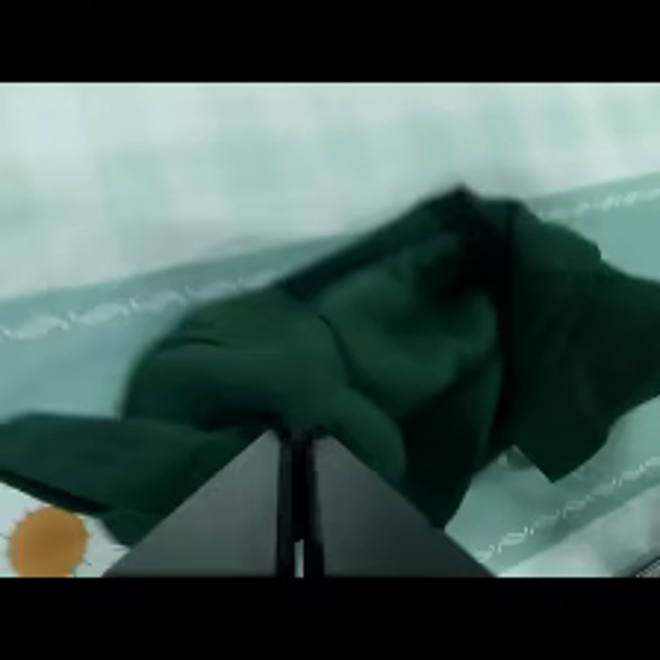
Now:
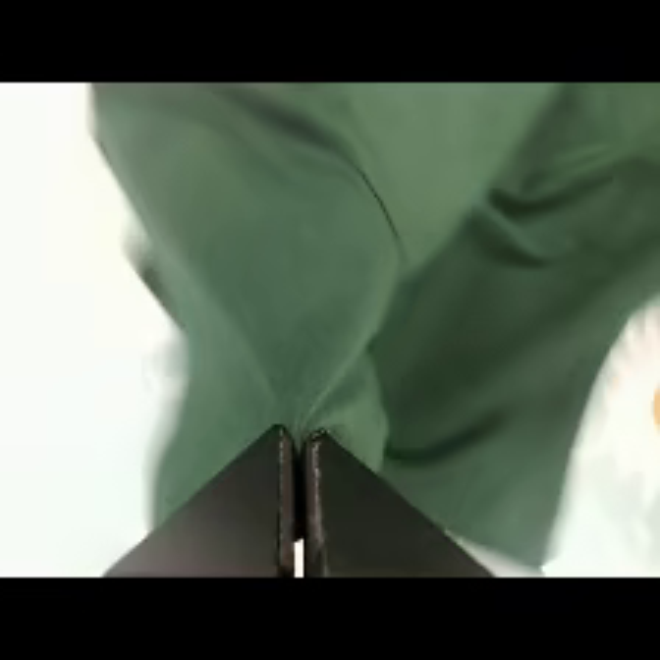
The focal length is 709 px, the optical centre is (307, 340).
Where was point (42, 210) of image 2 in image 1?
out of view
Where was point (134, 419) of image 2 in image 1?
out of view
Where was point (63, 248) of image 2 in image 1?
out of view
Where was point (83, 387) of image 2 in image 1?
out of view
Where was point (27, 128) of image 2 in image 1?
out of view
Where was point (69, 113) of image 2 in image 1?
out of view
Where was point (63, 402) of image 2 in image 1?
out of view
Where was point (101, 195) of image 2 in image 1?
out of view
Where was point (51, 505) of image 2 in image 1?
out of view
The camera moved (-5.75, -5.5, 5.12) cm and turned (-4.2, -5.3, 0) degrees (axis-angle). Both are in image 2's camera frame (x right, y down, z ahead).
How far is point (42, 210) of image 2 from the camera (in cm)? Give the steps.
Match in image 1: out of view, so can't triangulate
Depth by eye ≈ 30.3 cm
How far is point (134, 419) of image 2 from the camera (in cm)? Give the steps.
Match in image 1: out of view, so can't triangulate
Depth by eye ≈ 31.9 cm
